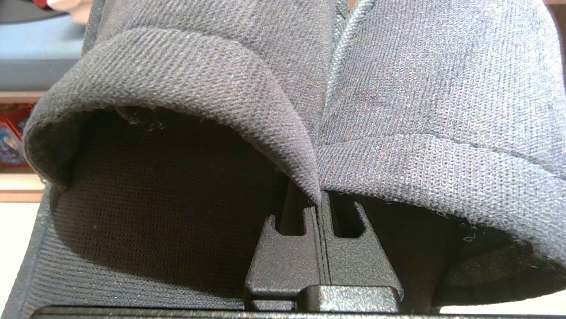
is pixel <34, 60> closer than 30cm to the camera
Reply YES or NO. NO
